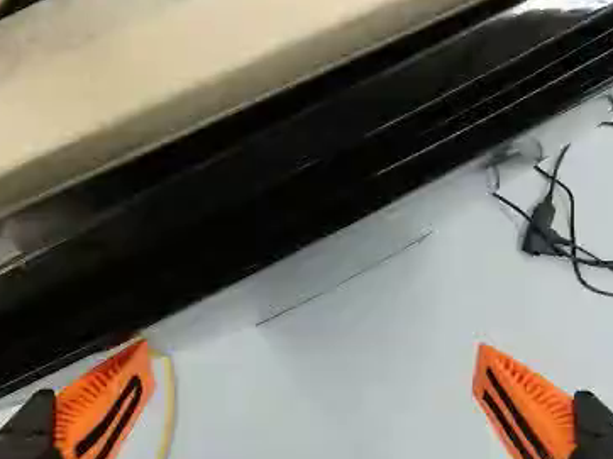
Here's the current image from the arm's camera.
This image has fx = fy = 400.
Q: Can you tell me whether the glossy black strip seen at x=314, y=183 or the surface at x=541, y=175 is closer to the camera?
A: The glossy black strip seen at x=314, y=183.
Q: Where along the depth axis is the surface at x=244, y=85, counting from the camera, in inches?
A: About 5.8 inches.
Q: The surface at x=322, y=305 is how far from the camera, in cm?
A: About 90.7 centimeters.
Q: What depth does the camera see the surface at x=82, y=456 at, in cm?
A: About 12.0 centimeters.
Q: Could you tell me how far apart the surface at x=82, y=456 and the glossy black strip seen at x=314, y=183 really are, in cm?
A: About 12.2 centimeters.
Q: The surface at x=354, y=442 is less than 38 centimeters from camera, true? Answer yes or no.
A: No.
